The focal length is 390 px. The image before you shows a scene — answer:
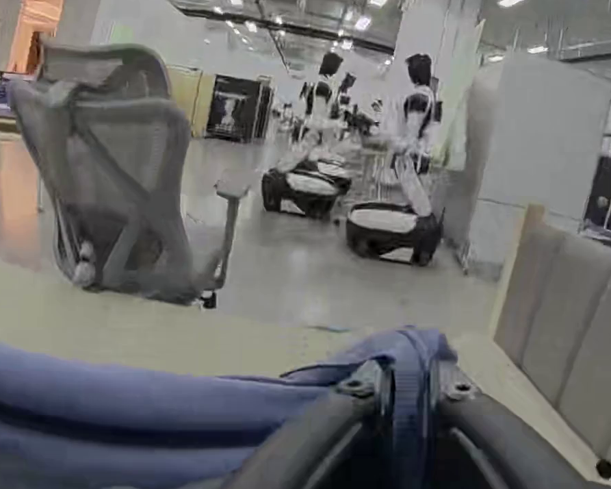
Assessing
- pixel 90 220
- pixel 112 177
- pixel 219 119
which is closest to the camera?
pixel 112 177

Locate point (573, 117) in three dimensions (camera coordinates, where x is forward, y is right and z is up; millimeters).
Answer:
(2361, 2012, 961)

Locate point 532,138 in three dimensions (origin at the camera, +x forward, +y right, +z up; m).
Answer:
(2.481, 1.678, 0.784)

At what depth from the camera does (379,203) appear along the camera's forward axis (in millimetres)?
2988

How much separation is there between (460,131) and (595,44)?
17.901 ft

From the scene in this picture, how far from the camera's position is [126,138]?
2.404 ft

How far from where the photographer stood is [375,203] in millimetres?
2991

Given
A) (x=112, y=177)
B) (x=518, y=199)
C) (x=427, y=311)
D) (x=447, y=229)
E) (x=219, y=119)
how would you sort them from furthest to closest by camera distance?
(x=219, y=119) → (x=447, y=229) → (x=518, y=199) → (x=427, y=311) → (x=112, y=177)

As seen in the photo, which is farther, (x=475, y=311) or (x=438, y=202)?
(x=438, y=202)

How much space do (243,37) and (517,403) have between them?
8.149 metres

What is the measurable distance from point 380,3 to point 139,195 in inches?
272.56

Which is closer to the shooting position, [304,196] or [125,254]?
[125,254]

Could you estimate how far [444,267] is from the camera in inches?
112.59

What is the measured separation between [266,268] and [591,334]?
2019 mm

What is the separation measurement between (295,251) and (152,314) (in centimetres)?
193.0

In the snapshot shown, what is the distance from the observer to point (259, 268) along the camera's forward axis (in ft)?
7.898

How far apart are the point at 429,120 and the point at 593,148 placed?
1404mm

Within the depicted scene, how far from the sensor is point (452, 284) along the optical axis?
2545 millimetres

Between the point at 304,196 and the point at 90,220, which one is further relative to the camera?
the point at 304,196

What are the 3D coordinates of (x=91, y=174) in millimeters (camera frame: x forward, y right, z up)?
(787, -480, 133)

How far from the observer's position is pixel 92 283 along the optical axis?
3.001ft

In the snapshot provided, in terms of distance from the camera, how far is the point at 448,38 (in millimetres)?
4935

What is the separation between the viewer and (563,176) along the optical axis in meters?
2.528
